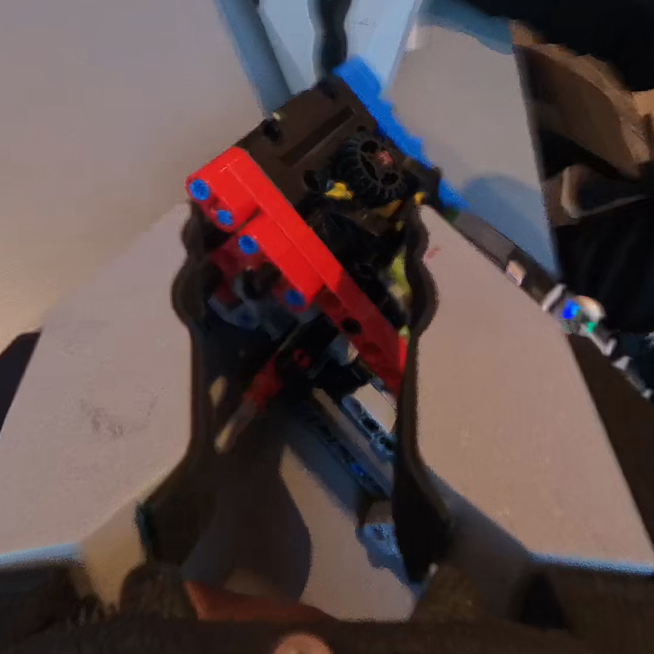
Point [162, 226] sits 12 cm from the camera.
The model at pixel [312, 239] sits 13 cm from the camera.
Point [62, 32] sits 17 cm from the camera.
Point [459, 366] sits 9 cm from the camera.
Point [544, 580] sits 7 cm from the camera.
